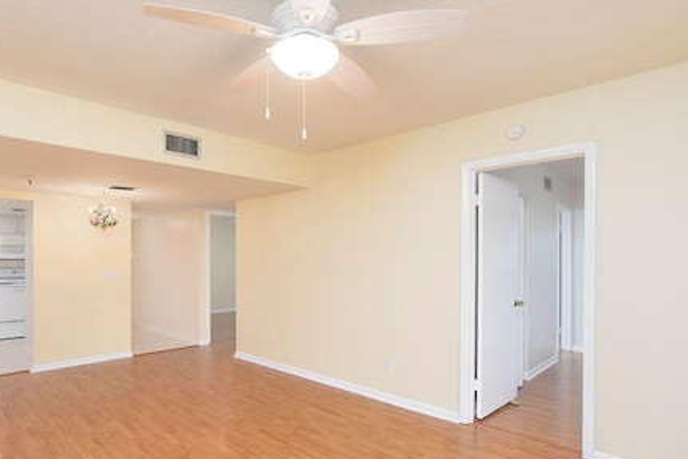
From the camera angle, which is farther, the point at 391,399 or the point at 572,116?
the point at 391,399

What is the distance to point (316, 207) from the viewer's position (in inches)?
179

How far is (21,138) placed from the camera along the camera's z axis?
2.47 m

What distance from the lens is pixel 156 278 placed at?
7173 millimetres

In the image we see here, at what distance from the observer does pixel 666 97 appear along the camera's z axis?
8.90 feet

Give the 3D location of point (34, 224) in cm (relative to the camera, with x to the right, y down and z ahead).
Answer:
(-391, -6, 454)

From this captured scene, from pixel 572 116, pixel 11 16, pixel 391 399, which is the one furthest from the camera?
pixel 391 399

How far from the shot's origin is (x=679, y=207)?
2.64 meters

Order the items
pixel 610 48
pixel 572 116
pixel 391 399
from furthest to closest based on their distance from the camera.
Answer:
pixel 391 399 > pixel 572 116 > pixel 610 48

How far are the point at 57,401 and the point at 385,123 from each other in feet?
13.6

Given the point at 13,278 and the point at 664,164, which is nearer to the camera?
the point at 664,164

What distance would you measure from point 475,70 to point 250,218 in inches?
141

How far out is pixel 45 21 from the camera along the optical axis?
1852mm

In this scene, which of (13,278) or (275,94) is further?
(13,278)

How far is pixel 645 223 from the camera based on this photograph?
2734 millimetres

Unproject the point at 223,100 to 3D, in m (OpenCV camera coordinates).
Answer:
(-0.90, -0.93, 2.86)

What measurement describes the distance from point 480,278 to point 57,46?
11.1 ft

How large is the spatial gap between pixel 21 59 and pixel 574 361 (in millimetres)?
6665

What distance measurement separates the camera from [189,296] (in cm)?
630

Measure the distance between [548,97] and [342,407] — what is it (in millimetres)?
3105

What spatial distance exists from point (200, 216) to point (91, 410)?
347 centimetres

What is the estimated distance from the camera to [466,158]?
136 inches

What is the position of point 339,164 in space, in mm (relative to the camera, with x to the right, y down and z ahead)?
(-87, -693, 4338)
